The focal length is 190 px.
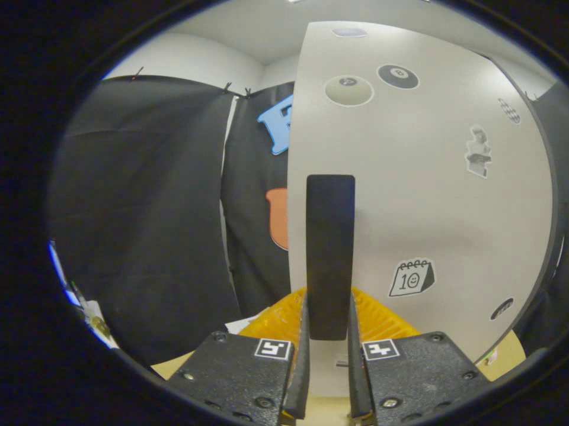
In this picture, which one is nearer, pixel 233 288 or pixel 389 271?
pixel 389 271

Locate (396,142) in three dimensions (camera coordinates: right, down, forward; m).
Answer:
(0.092, -0.072, 0.137)

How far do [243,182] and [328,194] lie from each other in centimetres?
90.7

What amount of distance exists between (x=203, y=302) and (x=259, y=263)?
42.9 centimetres

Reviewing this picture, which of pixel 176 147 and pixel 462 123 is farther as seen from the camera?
pixel 176 147

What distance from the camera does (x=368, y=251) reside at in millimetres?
148

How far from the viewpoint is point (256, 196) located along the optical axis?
0.940m

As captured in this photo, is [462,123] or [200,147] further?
[200,147]

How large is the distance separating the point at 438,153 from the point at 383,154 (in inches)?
2.13

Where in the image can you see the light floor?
(171, 367)

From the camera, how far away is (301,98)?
0.164 metres

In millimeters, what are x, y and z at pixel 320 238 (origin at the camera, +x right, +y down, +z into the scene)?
(22, 18, 120)

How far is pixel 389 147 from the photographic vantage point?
0.140 meters

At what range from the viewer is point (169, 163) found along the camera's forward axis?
809mm

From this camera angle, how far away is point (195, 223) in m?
0.920

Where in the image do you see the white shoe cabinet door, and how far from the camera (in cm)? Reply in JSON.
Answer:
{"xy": [428, 195], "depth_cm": 13.1}

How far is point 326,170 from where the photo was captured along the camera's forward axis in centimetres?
15.8

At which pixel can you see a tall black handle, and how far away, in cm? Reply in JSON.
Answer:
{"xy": [330, 248], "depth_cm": 11.9}

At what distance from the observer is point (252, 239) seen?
954mm

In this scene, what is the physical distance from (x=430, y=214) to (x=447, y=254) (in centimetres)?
4.9
